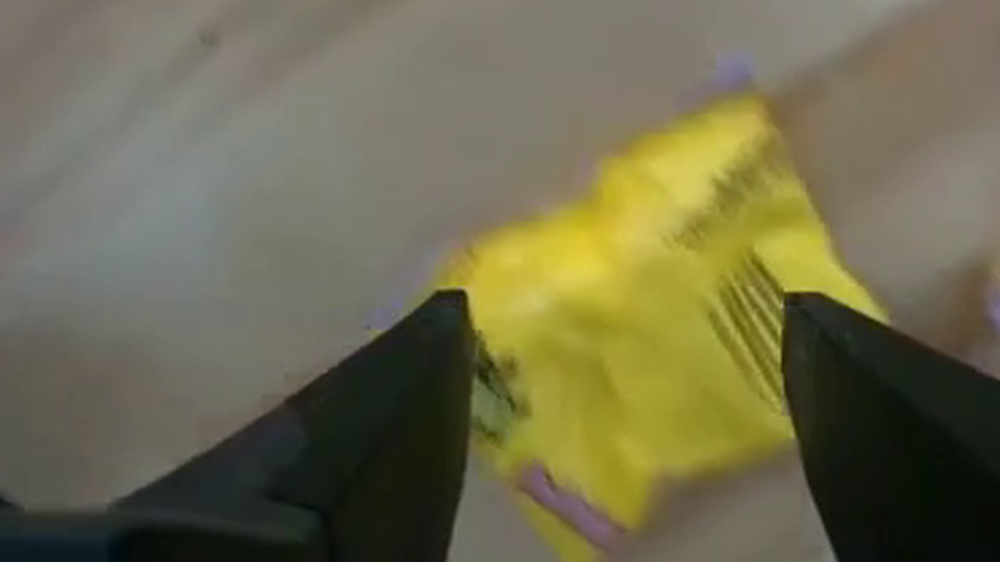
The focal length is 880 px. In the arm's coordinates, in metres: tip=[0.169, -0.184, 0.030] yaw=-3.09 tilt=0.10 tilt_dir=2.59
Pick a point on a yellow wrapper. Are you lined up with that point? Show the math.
Yellow wrapper: pixel (639, 360)
Where the gripper would land: (604, 234)
Error right in the picture ≈ 0.006 m
Error up in the picture ≈ -0.021 m
Picture right, in the arm's axes = (cos(yaw), sin(yaw)) = (cos(-3.09), sin(-3.09)) = (-0.999, -0.052)
Picture up, in the arm's axes = (-sin(yaw), cos(yaw)) = (0.052, -0.999)
Move = error right * picture right + error up * picture up = 0.006 * (-0.999, -0.052) + (-0.021) * (0.052, -0.999) = (-0.007, 0.021) m
Goal = tip + move = (0.169, -0.184) + (-0.007, 0.021) = (0.162, -0.163) m
Length of the move = sqrt((-0.007)^2 + 0.021^2) = 0.022 m
Lined up (within 0.02 m)? 0.022 >= 0.02, so no
